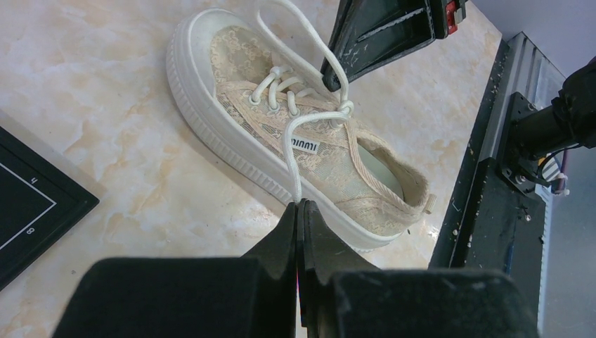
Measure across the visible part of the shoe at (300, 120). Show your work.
Real span ≈ 10.8 cm
Opposite edges: (236, 169), (347, 86)
Apparent span = √((347 - 236)² + (169 - 86)²) = 139 px
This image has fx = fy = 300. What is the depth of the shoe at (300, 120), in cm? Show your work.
Distance from the camera = focal length · real span / apparent span = 300 · 10.8 / 139 = 23.3 cm
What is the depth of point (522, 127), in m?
0.447
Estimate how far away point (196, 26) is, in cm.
22.6
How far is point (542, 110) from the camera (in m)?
0.428
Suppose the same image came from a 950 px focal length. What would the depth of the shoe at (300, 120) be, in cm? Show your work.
Distance from the camera = focal length · real span / apparent span = 950 · 10.8 / 139 = 73.8 cm
